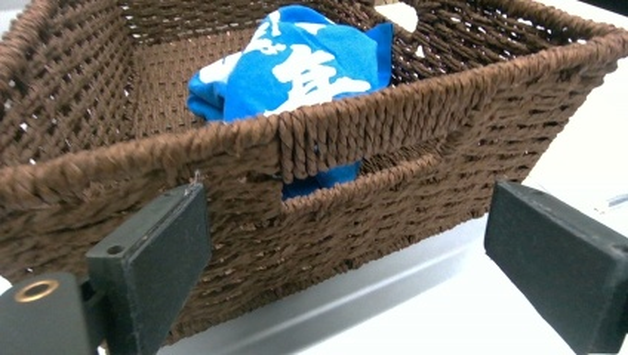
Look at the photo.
> Tell me the distance from the camera to the cloth located at 296,62. Give it in inches.
roughly 7.6in
> The spot at 304,108 further away than the spot at 288,93?
no
> Give the range difference of the spot at 387,306 relative to the spot at 113,164. Give it in inches.
roughly 3.4in
> For this image, determine the depth of the spot at 528,129. Give it in inches.
roughly 6.4in
> Let me know the depth of the spot at 176,266. Give it in inches.
roughly 3.0in
> distance camera the spot at 70,178
Give it in inches.
roughly 3.4in
> Determine the distance from the cloth located at 296,62 to the spot at 528,129. Give it in inches.
roughly 5.2in
